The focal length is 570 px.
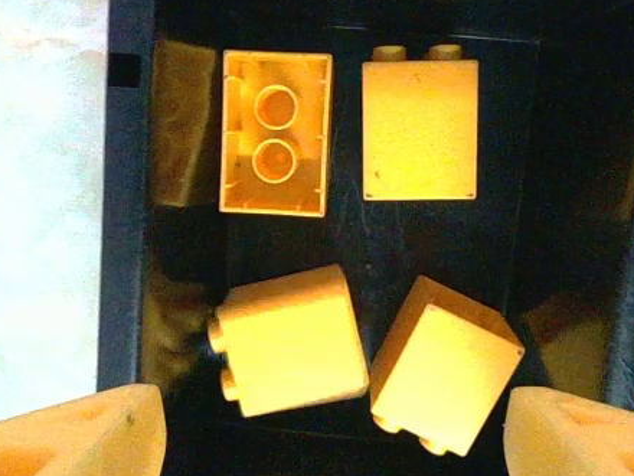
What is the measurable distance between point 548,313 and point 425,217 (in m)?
0.052

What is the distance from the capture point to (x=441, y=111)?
0.153 metres

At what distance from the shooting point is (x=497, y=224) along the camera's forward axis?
190mm

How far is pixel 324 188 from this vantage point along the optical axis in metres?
0.169

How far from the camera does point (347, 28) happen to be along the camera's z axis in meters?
0.178

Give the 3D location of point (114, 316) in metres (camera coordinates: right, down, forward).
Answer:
(-0.044, 0.017, 0.125)

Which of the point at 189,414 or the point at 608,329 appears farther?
the point at 189,414

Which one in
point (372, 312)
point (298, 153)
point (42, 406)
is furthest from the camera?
point (42, 406)

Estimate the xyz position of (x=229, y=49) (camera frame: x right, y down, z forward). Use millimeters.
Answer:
(-28, -60, 176)

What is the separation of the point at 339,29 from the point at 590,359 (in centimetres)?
12.1

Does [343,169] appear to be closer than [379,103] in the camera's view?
No

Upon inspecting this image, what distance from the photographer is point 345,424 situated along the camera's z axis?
208 millimetres

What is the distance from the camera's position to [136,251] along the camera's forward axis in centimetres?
12.2

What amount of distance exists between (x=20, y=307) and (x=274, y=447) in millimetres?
106

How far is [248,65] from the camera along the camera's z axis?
0.166 m

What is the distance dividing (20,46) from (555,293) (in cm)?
19.0

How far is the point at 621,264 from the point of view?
116mm

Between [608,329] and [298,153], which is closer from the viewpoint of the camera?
[608,329]

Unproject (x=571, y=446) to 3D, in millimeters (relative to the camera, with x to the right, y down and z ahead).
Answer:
(31, 26, 71)

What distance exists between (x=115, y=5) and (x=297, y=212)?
0.258 feet

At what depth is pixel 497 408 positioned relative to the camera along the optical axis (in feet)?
0.628

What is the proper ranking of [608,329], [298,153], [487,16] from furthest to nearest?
[298,153]
[487,16]
[608,329]

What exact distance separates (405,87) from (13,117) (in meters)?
0.139
